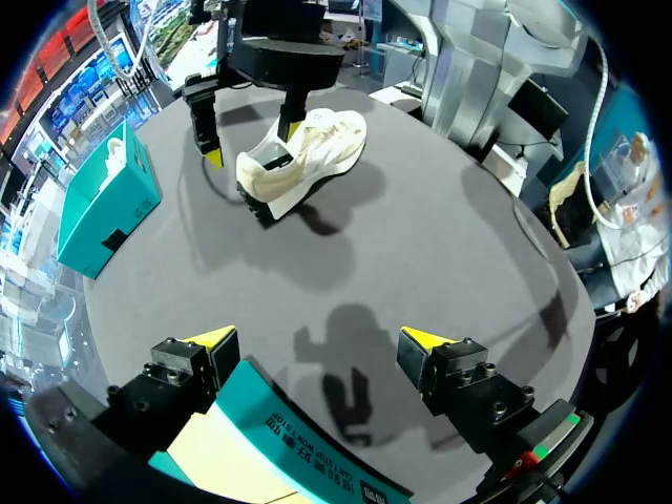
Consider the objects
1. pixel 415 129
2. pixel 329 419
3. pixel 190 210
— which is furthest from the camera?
pixel 415 129

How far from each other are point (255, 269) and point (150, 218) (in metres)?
0.311

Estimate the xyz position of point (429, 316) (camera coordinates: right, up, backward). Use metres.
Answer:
(0.148, -0.096, -0.293)

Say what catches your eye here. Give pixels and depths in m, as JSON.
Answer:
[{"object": "sneaker", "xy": [305, 152], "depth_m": 0.310}]

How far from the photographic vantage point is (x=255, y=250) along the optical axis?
0.342 meters

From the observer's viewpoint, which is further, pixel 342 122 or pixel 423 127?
pixel 423 127

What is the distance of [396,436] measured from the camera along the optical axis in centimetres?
22.5

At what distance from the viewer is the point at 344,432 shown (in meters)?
0.233

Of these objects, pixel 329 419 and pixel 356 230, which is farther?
pixel 356 230

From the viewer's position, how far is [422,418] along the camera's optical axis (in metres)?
0.233

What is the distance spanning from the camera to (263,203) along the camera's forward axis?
337 millimetres

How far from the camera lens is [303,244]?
343mm

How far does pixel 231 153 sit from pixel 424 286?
473 millimetres

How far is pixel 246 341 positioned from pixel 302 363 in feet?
0.289

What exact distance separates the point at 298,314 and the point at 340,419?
0.544ft

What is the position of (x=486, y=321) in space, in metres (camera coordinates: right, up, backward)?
(0.256, -0.115, -0.282)

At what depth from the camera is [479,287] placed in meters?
0.305

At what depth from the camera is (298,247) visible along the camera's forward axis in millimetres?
342
